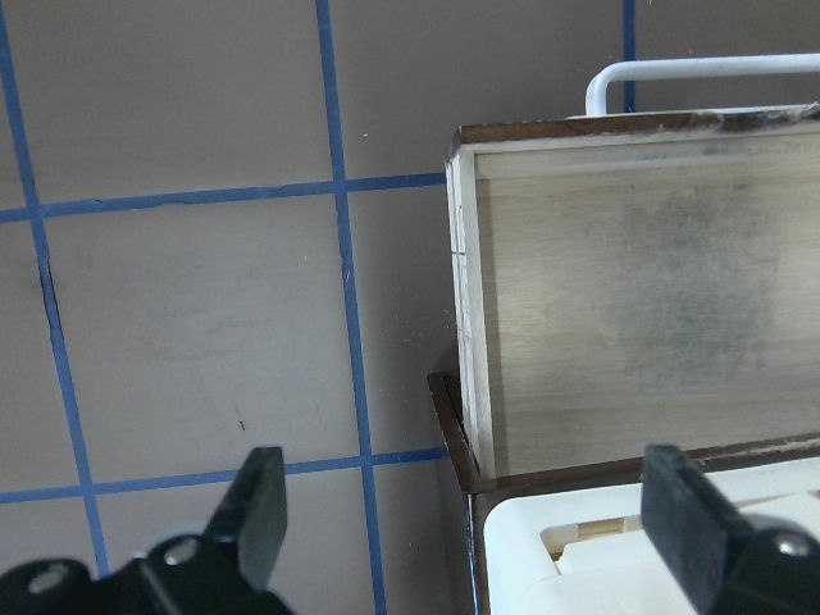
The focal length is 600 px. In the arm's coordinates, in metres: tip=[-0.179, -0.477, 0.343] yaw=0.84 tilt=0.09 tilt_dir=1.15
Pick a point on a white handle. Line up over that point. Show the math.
White handle: at (798, 63)
Spot straight below the gripper: (405, 279)
Error right in the picture ≈ 0.226 m
Error up in the picture ≈ 0.142 m
Picture right, in the arm's axes = (cos(yaw), sin(yaw)) = (cos(0.84), sin(0.84)) = (0.667, 0.745)
Picture up, in the arm's axes = (-sin(yaw), cos(yaw)) = (-0.745, 0.667)
Move = error right · picture right + error up · picture up = 0.226 · (0.667, 0.745) + 0.142 · (-0.745, 0.667) = (0.045, 0.263) m
Goal = tip + move = (-0.179, -0.477) + (0.045, 0.263) = (-0.134, -0.214) m
Length of the move = √(0.045² + 0.263²) = 0.267 m
Lined up already (within 0.02 m)? 0.267 ≥ 0.02, so no
